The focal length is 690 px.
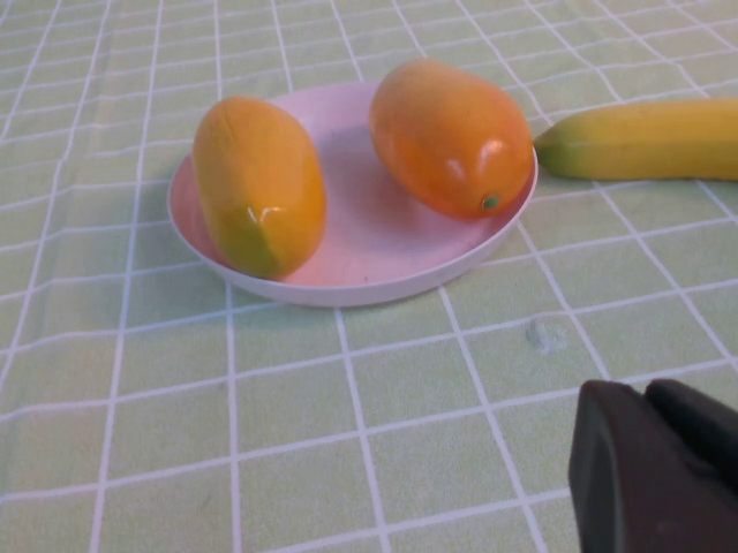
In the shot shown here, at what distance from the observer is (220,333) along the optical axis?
0.322 m

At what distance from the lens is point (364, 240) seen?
359 mm

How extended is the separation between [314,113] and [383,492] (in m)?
0.270

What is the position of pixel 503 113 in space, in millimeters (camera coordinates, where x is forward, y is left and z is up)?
(330, -65, 82)

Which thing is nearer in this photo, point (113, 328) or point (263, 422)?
point (263, 422)

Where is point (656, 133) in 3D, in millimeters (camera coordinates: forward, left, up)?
(361, -150, 79)

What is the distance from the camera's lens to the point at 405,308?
12.69 inches

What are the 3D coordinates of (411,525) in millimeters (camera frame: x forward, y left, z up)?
(243, -16, -84)

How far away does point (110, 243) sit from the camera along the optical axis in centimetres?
38.3

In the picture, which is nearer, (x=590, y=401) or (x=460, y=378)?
(x=590, y=401)

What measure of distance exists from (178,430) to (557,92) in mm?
324

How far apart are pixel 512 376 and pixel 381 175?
0.527ft

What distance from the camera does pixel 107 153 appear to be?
0.457 m

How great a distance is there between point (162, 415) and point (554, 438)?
0.158m

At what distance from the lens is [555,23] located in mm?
536

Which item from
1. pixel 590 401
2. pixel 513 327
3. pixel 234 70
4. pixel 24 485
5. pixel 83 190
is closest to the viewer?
pixel 590 401

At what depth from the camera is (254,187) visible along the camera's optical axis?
293mm

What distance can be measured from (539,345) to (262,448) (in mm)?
123

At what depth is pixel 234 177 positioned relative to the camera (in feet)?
0.976

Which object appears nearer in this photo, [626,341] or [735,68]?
[626,341]

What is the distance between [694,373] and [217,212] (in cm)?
20.6

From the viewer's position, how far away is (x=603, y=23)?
20.78 inches

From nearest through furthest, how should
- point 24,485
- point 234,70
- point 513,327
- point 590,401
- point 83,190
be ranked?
point 590,401 < point 24,485 < point 513,327 < point 83,190 < point 234,70
